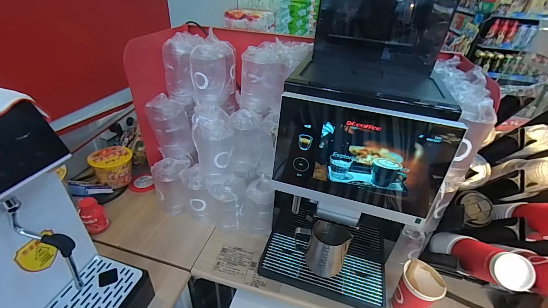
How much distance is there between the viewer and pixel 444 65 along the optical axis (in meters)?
0.748

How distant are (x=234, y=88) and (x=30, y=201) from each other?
66.1cm

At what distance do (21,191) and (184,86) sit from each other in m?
0.542

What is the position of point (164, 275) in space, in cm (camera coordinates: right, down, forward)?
(-28.1, 31.3, 68.0)

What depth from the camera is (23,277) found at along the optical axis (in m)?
0.469

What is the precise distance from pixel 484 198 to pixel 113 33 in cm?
138.6

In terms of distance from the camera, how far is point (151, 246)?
77.2cm

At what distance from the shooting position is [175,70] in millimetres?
835

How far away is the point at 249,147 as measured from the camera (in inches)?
31.32

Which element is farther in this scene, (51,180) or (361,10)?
(361,10)

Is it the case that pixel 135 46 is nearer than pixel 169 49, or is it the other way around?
pixel 135 46

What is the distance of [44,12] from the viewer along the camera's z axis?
79.3cm

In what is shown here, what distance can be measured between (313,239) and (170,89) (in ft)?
2.103

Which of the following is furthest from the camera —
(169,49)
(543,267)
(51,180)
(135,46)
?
(169,49)

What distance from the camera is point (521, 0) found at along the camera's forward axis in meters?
2.012

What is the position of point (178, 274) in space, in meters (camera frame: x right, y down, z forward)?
(-0.250, 0.313, 0.689)

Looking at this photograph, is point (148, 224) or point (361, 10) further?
point (361, 10)

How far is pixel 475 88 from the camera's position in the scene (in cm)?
55.4

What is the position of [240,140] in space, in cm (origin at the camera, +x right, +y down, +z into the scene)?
(-9.9, -4.1, 77.4)

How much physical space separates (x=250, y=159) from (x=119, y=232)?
448 millimetres

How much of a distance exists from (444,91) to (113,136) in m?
1.126

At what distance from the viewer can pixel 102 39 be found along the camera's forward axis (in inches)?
40.91

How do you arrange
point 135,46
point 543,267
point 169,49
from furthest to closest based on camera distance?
1. point 169,49
2. point 135,46
3. point 543,267
